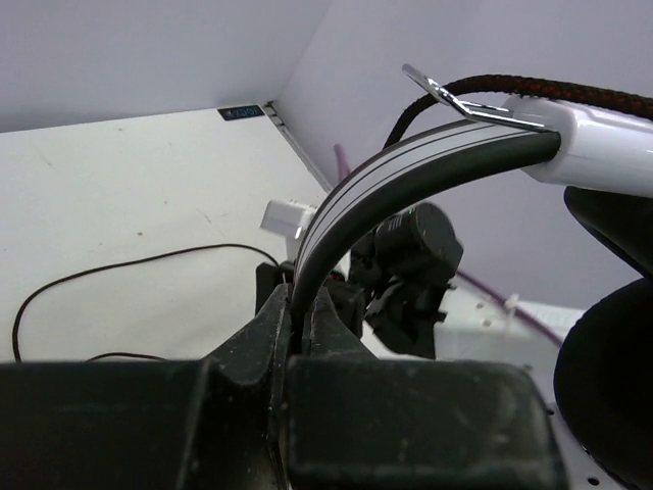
Estimate the real-world distance between pixel (85, 18) and the stiff headband @ (408, 174).
Answer:
Around 0.594 m
Calculate the distance from pixel (444, 346) to pixel (252, 142).
Answer:
Around 0.584 m
Less than 0.2 m between the lens and the stiff headband @ (408, 174)? Write 1 for yes and 0 for no.
Answer:
1
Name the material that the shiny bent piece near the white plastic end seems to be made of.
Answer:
Shiny metal
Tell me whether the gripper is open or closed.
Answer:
The gripper is closed on a curved black and white band.
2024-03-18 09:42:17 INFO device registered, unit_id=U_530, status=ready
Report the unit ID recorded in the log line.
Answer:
The unit ID is U_530.
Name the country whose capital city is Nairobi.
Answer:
Kenya
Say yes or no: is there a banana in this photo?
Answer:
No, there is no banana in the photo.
How much distance separates the camera from pixel (169, 345)?
Answer:
Around 0.528 m
